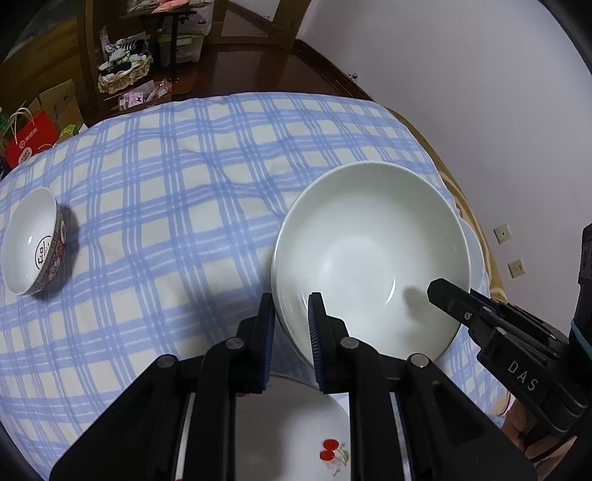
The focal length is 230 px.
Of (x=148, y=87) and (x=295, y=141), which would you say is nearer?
(x=295, y=141)

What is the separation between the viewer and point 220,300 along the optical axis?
181 mm

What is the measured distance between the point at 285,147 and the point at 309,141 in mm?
39

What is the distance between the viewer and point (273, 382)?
147 millimetres

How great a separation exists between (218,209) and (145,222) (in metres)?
0.076

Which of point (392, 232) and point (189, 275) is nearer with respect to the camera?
point (392, 232)

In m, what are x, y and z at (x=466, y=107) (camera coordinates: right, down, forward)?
(0.848, -0.655, 0.723)

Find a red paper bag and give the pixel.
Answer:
[28,141]

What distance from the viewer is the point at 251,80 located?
108.5 centimetres

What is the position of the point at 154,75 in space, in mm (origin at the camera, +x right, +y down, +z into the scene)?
(-725, -870, 794)

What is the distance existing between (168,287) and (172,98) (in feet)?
3.528

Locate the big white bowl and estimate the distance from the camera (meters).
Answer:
[370,259], 0.163 meters

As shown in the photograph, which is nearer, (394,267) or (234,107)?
(394,267)

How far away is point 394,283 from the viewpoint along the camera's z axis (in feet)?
0.526

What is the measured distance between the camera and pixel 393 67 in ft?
3.142

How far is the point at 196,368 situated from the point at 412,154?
0.452 meters

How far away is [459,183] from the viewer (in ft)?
3.071

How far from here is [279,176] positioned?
10.09 inches

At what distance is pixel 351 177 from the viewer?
13.8cm
